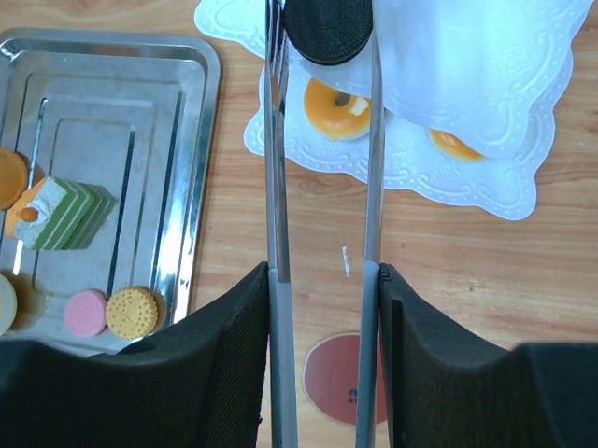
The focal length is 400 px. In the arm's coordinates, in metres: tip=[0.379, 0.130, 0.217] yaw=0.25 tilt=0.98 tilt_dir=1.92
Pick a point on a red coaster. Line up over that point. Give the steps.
Red coaster: pixel (332, 359)
Spot straight below the gripper: (372, 267)
Error right in the image ≈ -0.036 m
Error up in the image ≈ -0.080 m
Image right, in the arm's axes = (cos(yaw), sin(yaw)) = (cos(0.25), sin(0.25)) = (0.969, 0.247)
Image up, in the arm's axes = (-sin(yaw), cos(yaw)) = (-0.247, 0.969)
Move = error right · image right + error up · image up = -0.036 · (0.969, 0.247) + (-0.080) · (-0.247, 0.969) = (-0.015, -0.086) m
Goal = tip + move = (0.379, 0.130) + (-0.015, -0.086) = (0.364, 0.044) m
Length of the move = √((-0.015)² + (-0.086)²) = 0.087 m
Already lined up (within 0.02 m)? 0.087 ≥ 0.02, so no
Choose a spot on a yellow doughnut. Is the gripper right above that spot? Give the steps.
Yellow doughnut: pixel (337, 111)
Spot straight below the gripper: (372, 267)
Error right in the image ≈ -0.023 m
Error up in the image ≈ 0.127 m
Image right, in the arm's axes = (cos(yaw), sin(yaw)) = (cos(0.25), sin(0.25)) = (0.969, 0.247)
Image up, in the arm's axes = (-sin(yaw), cos(yaw)) = (-0.247, 0.969)
Move = error right · image right + error up · image up = -0.023 · (0.969, 0.247) + 0.127 · (-0.247, 0.969) = (-0.054, 0.117) m
Goal = tip + move = (0.379, 0.130) + (-0.054, 0.117) = (0.325, 0.247) m
Length of the move = √((-0.054)² + 0.117²) = 0.129 m
Lined up (within 0.02 m)? 0.129 ≥ 0.02, so no
